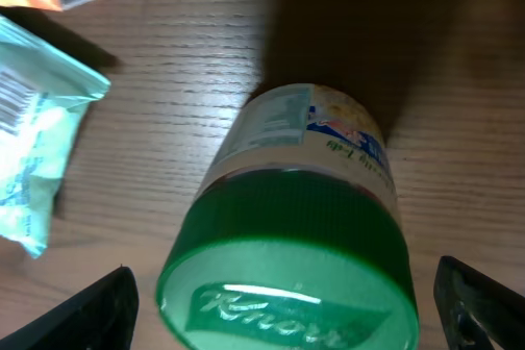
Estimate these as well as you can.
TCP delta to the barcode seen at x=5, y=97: left 0.105 m, up 0.042 m, forward 0.056 m
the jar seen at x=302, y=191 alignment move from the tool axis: right 0.006 m, up 0.033 m
